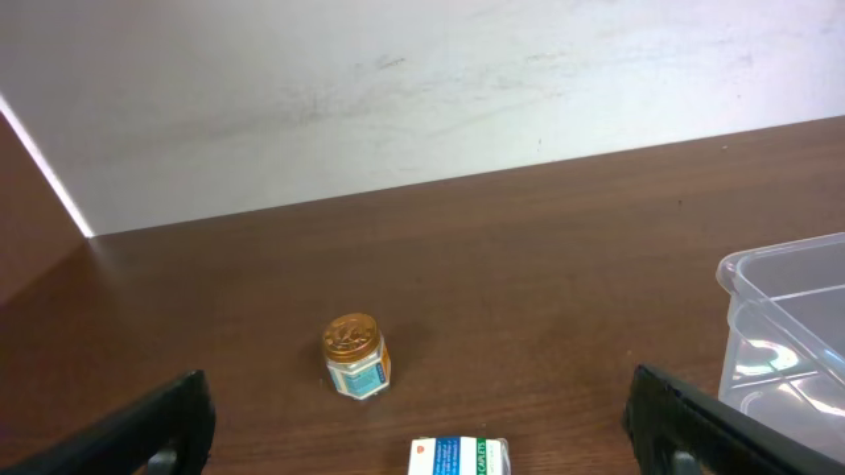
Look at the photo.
Does the width of the gold lid at (350, 335) exceed 9 cm?
(1) Yes
(2) No
2
Looking at this photo, what's the depth of the gold lid at (350, 335)?
(1) 29.1 cm
(2) 51.4 cm
(3) 9.3 cm
(4) 16.4 cm
1
